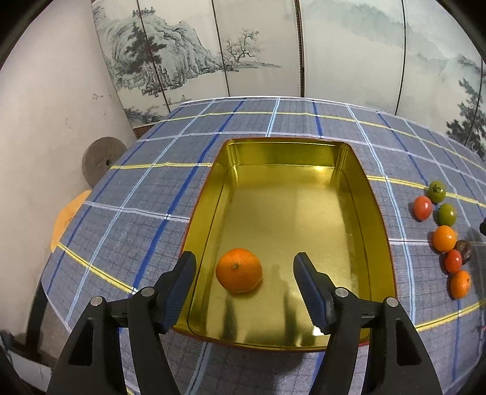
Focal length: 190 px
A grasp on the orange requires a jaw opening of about 3.9cm.
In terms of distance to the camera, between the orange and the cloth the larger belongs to the cloth.
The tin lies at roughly 24.7cm from the camera.
